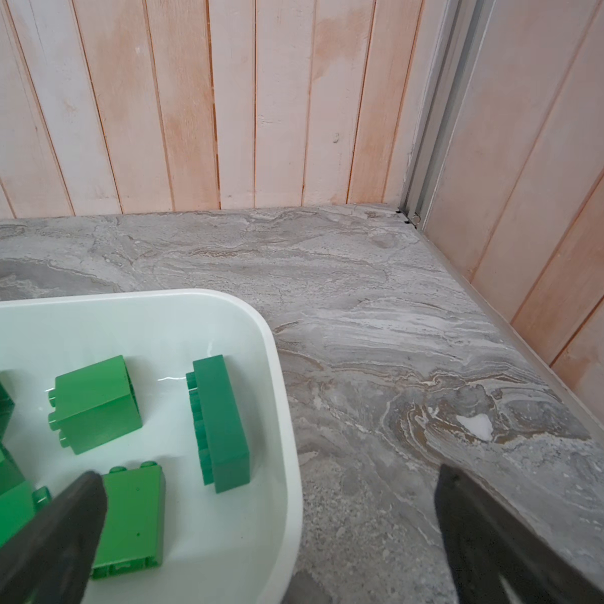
I want to know the distance between the gripper fingertips and the green lego @ x=92, y=416. Round it. Answer in a sentence.
Answer:
I estimate 13 cm.
Tell me if the green brick @ x=220, y=435 is further right than the fingers.
Answer:
No.
Let me know the depth of the green brick @ x=220, y=435. Round it. Tell me briefly.
Answer:
About 17 cm from the camera.
